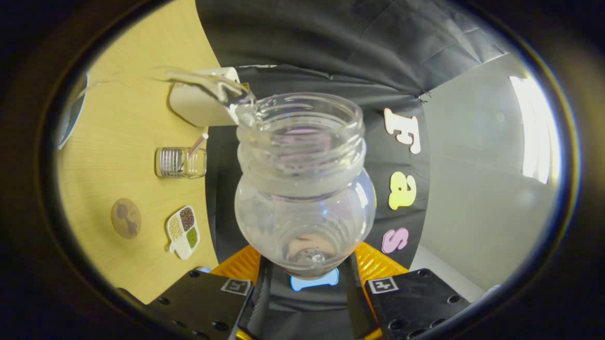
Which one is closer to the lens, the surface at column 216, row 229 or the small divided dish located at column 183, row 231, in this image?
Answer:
the small divided dish located at column 183, row 231
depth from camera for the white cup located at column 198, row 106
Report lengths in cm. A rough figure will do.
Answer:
34 centimeters
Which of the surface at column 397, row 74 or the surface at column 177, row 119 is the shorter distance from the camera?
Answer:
the surface at column 177, row 119
